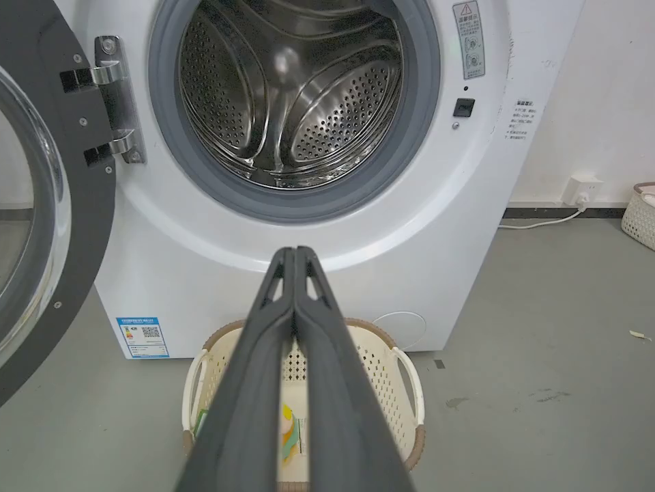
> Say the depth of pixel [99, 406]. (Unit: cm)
Its depth is about 54 centimeters.
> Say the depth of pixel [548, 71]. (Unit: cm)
Its depth is about 38 centimeters.
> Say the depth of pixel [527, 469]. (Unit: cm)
Its depth is about 53 centimeters.
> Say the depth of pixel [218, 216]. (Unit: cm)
Its depth is about 46 centimeters.
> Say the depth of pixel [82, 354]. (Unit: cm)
Its depth is about 62 centimeters.
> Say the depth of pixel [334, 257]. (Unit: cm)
Its depth is about 52 centimeters.
